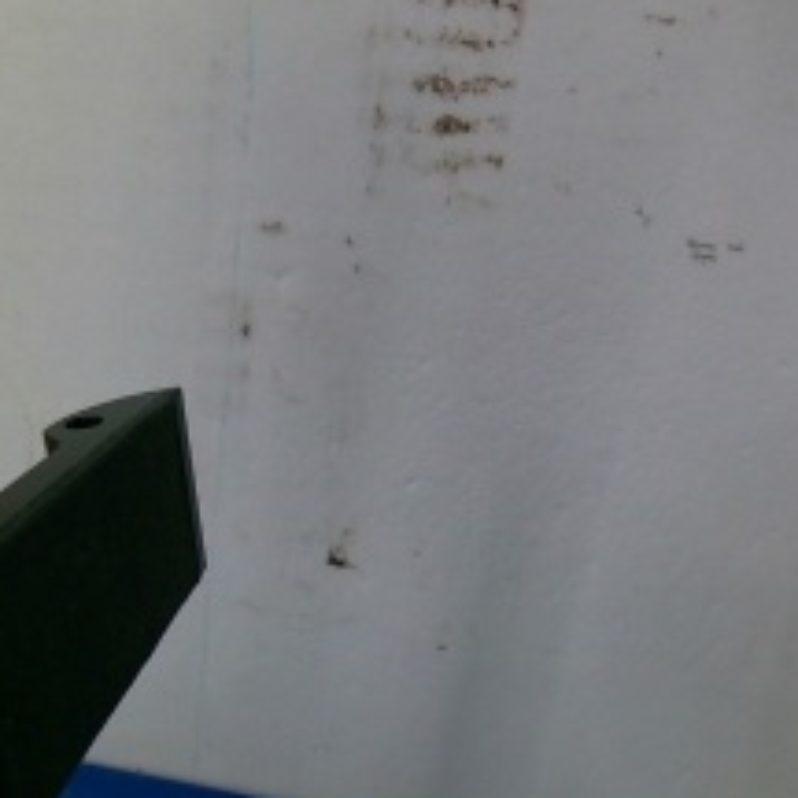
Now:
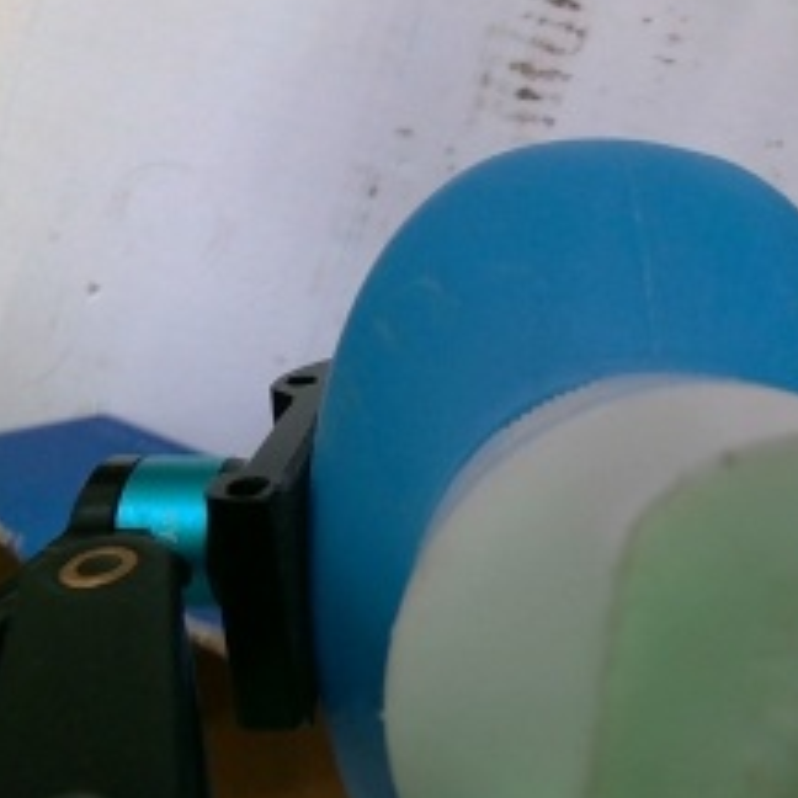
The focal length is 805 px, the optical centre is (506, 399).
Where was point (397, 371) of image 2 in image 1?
moved
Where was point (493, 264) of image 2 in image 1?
moved
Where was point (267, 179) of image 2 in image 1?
[84, 343]
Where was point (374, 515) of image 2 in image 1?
moved
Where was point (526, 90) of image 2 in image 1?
[448, 119]
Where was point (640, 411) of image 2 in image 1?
moved
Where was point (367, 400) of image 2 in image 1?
moved
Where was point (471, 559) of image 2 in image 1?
moved
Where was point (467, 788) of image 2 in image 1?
moved
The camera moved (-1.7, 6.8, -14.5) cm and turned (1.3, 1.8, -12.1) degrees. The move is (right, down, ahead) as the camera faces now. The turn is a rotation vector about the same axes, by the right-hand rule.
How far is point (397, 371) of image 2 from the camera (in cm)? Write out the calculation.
Same point in image 1: it moved, so can't triangulate
Estimated depth ≈ 8.3 cm
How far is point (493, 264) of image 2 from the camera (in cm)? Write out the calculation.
Same point in image 1: it moved, so can't triangulate
Estimated depth ≈ 8.5 cm
